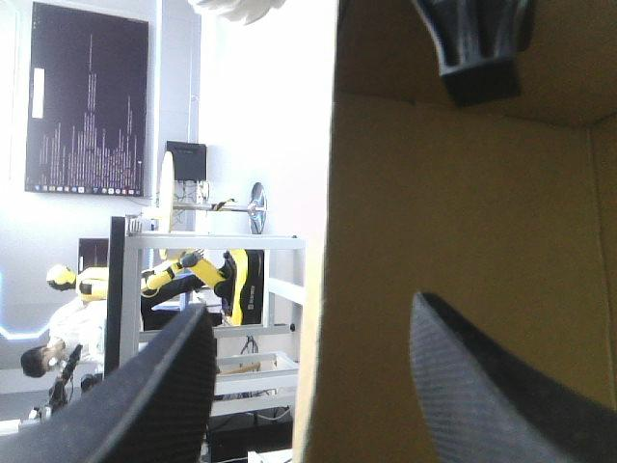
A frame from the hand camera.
depth at the spot at pixel (241, 281): 3.29 meters
the spot at pixel (268, 330) to the spot at pixel (543, 389) dist: 2.90 meters
the spot at pixel (268, 330) camera range: 2.88 meters
